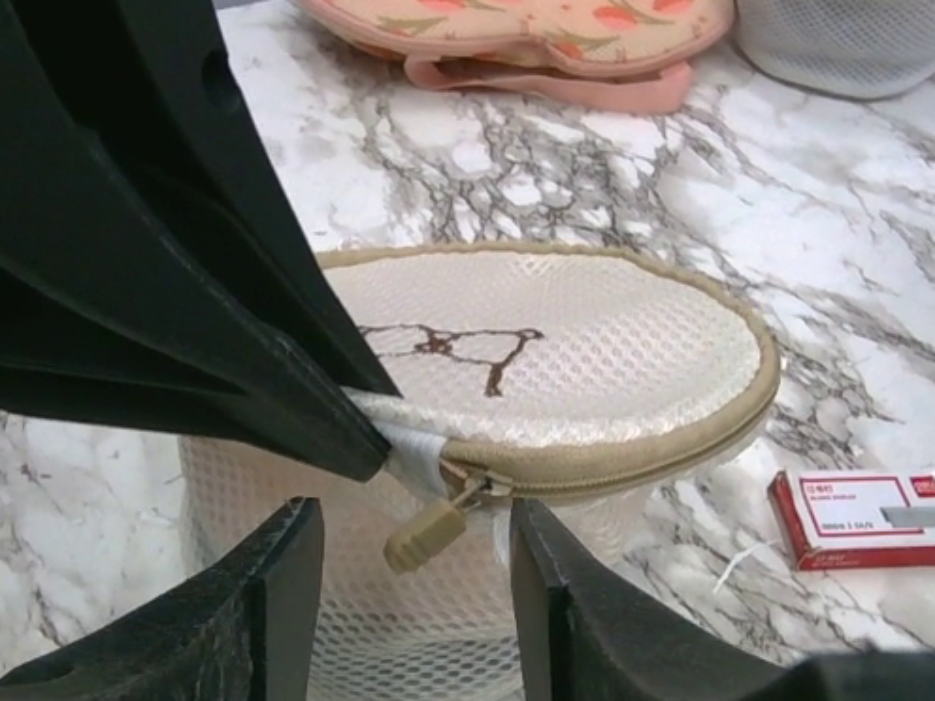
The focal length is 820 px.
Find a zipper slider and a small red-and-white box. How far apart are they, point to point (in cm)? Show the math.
Zipper slider: pixel (434, 528), depth ≈ 15.6 cm
Small red-and-white box: pixel (868, 519), depth ≈ 31.3 cm
Offset across the image ≈ 16.5 cm
Depth offset = 31.3 - 15.6 = 15.7 cm
Distance = √(offset across the image² + depth offset²) = √(16.5² + 15.7²) = 22.8 cm
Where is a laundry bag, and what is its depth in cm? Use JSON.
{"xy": [585, 368], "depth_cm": 20.2}
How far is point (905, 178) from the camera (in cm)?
49.1
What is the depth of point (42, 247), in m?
0.100
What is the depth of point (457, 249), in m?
0.281
